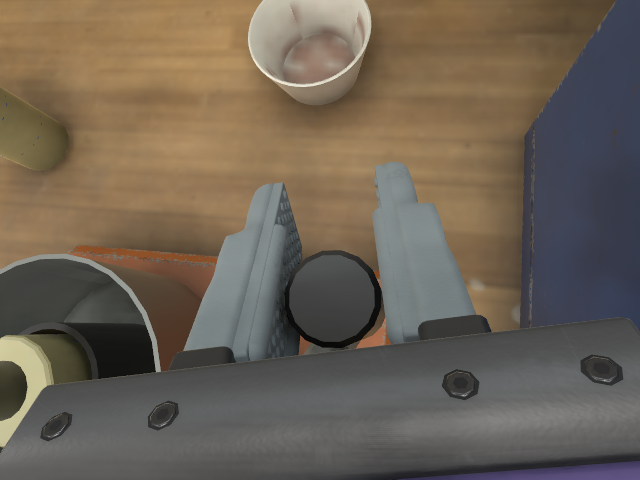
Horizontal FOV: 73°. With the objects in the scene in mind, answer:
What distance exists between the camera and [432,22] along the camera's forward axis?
43.0cm

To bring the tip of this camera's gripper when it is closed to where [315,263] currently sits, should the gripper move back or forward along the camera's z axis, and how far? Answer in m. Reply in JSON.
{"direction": "back", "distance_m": 0.046}

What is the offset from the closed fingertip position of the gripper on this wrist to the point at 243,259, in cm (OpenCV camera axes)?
(-2.5, 1.6, -4.1)

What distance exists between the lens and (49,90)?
0.49m

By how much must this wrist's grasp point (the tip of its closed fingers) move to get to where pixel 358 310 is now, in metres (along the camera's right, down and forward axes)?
(0.004, 0.028, -0.050)

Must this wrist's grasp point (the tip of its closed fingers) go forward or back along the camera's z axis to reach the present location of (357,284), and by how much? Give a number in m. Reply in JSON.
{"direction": "back", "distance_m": 0.049}

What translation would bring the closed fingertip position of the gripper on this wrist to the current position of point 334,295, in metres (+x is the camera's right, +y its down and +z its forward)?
(-0.002, 0.024, -0.048)

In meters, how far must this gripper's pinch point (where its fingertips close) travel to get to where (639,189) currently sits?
0.14

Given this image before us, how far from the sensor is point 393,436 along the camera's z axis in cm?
5.5

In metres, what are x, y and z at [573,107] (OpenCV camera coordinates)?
(0.162, -0.085, 0.279)

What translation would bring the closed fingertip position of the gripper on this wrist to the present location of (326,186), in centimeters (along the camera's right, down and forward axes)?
(0.1, -4.0, 26.2)

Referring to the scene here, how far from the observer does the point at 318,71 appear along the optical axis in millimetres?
437

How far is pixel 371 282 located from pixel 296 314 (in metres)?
0.02

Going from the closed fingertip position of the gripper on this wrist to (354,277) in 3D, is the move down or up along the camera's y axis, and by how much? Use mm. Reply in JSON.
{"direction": "down", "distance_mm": 20}

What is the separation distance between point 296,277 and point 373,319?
0.02 m

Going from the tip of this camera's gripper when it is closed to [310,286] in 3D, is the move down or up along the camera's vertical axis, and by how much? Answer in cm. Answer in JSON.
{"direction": "down", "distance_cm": 2.2}

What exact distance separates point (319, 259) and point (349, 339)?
20 millimetres

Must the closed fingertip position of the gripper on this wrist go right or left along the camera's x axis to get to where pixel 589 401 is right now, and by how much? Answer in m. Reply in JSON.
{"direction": "right", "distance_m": 0.027}

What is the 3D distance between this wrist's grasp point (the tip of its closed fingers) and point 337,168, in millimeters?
270

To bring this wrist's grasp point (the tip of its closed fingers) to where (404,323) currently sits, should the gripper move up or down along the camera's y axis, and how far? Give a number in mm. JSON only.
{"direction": "down", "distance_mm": 27}
